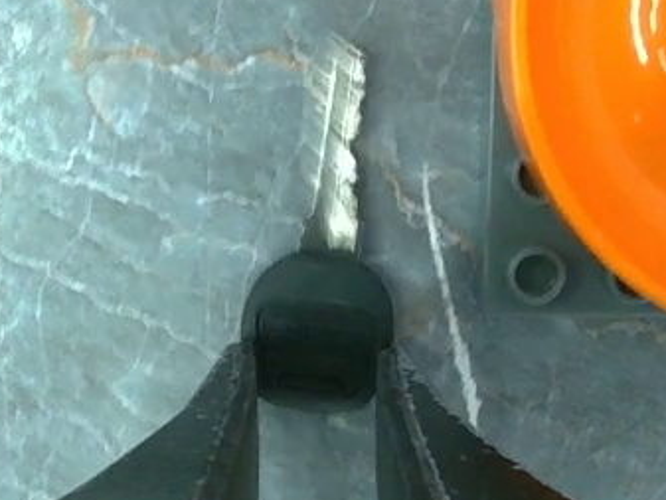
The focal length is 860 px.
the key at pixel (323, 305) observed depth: 146 mm
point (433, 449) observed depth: 96 mm
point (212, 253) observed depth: 152 mm
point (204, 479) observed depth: 87 mm
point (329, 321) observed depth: 146 mm
